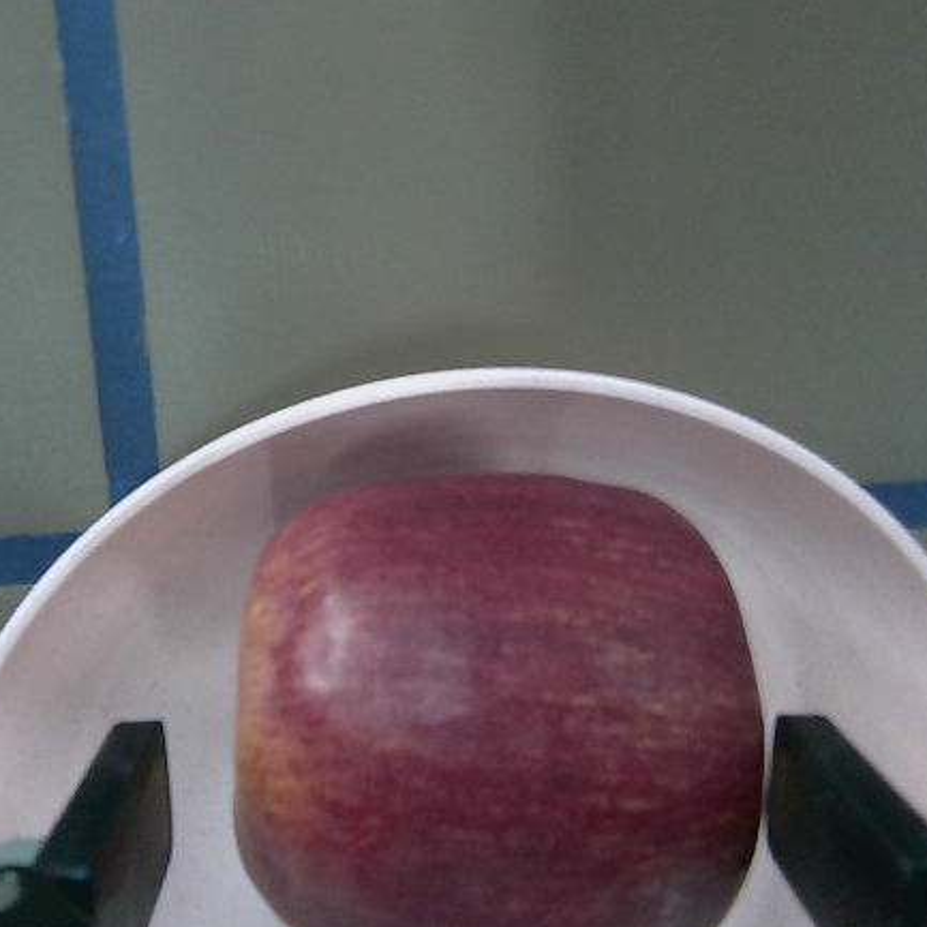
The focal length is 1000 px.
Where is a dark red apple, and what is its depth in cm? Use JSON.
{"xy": [497, 791], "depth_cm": 11.6}
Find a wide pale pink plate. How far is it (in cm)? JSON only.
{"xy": [127, 634], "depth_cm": 17.8}
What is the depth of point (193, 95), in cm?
16.8
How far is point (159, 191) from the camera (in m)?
0.172
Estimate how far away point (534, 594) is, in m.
0.122
